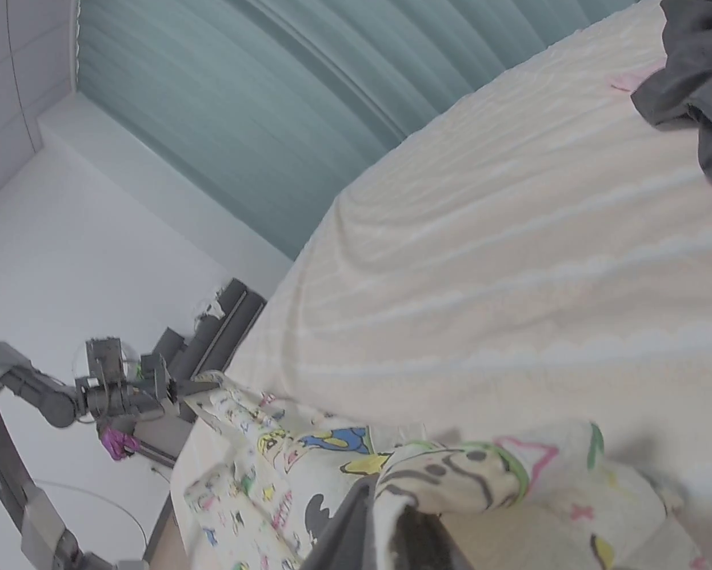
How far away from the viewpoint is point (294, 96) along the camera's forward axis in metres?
1.475

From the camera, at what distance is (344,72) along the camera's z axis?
4.222 feet

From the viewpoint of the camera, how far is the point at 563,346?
16.5 cm

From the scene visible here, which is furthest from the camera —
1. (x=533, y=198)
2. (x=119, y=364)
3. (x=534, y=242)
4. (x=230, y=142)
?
(x=230, y=142)

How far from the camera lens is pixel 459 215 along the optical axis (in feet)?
1.288

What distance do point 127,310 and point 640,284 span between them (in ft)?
8.874

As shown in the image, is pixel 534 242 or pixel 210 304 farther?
pixel 210 304

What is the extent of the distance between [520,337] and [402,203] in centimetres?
47.1

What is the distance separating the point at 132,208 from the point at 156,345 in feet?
3.684

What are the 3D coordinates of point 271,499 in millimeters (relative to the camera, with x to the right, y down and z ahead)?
(-104, 246, 286)

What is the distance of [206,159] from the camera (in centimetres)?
207.1

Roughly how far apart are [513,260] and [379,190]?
2.266 feet

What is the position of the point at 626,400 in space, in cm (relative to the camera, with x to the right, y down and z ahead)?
(14.5, 5.8, 11.3)

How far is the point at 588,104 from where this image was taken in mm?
316

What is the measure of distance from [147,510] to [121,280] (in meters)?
1.853

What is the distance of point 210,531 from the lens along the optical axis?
1.003 ft

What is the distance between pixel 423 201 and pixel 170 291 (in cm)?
230.9

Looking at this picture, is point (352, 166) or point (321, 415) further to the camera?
point (352, 166)

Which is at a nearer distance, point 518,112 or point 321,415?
point 321,415

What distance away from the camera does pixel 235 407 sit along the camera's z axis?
1.187ft

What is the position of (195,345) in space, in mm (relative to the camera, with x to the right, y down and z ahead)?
(-1250, 436, 2106)

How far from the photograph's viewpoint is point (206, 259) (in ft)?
7.694

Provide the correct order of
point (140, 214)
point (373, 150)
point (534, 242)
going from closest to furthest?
point (534, 242) → point (373, 150) → point (140, 214)
